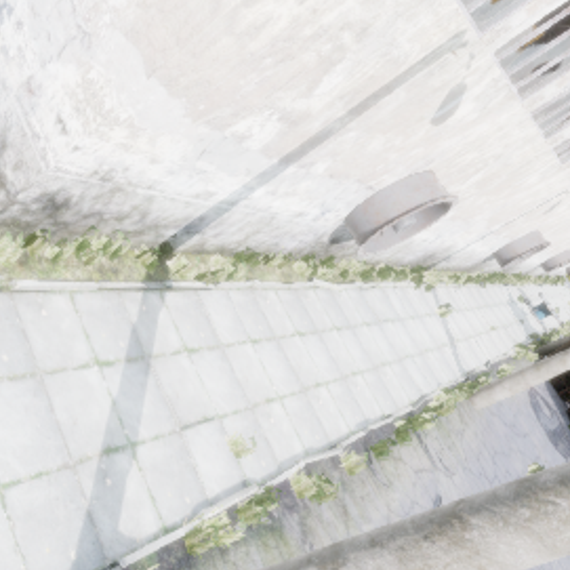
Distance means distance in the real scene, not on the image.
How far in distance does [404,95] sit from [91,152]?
4.84m

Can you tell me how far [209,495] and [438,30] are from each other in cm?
625

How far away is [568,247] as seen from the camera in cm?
4522

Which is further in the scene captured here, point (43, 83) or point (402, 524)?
point (43, 83)

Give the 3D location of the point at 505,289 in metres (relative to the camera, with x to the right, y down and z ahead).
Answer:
(11.29, -0.10, 39.97)

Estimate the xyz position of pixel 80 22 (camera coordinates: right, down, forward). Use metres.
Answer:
(-2.09, -2.72, 6.41)

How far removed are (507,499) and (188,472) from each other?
4962mm

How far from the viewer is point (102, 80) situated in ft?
20.7

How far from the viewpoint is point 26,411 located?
6.64 m

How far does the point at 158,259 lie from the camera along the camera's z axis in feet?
34.1

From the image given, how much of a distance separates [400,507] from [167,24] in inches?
392

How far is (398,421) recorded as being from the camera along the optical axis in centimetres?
1505

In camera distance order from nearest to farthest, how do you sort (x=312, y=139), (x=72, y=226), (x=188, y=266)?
1. (x=72, y=226)
2. (x=312, y=139)
3. (x=188, y=266)

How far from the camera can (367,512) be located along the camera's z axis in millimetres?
11942

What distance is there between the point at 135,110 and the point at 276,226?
20.1 ft

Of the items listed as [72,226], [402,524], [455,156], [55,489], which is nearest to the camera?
[402,524]

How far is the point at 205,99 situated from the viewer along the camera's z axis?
6.97 m

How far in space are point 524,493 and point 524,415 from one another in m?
22.7

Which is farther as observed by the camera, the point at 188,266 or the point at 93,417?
the point at 188,266

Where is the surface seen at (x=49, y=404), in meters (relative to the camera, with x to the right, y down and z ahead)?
(-2.52, 1.26, 6.95)

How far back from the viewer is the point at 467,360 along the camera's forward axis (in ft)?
77.3

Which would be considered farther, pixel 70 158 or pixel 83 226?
pixel 83 226

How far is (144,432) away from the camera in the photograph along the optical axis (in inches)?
318
